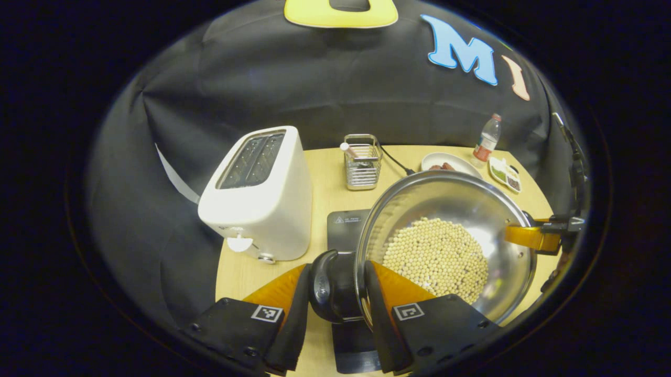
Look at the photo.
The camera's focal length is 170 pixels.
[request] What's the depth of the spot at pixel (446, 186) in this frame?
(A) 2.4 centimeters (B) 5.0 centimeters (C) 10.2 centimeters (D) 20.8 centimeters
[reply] D
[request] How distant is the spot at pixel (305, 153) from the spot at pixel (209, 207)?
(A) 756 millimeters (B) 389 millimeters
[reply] B
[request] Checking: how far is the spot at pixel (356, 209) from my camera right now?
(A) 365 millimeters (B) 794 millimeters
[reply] A
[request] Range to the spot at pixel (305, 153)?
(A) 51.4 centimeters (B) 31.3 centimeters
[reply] A
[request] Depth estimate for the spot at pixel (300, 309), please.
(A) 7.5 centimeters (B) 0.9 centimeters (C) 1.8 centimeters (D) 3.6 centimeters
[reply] A
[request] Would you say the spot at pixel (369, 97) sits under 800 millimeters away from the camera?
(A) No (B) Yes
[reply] B
